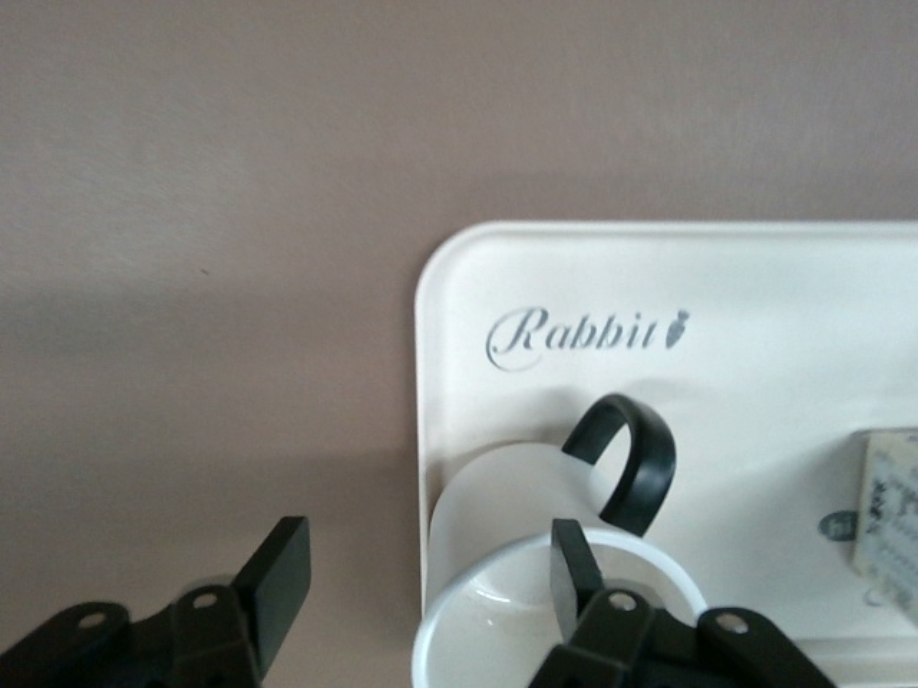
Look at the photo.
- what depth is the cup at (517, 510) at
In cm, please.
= 18.0
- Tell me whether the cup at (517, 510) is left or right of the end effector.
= right
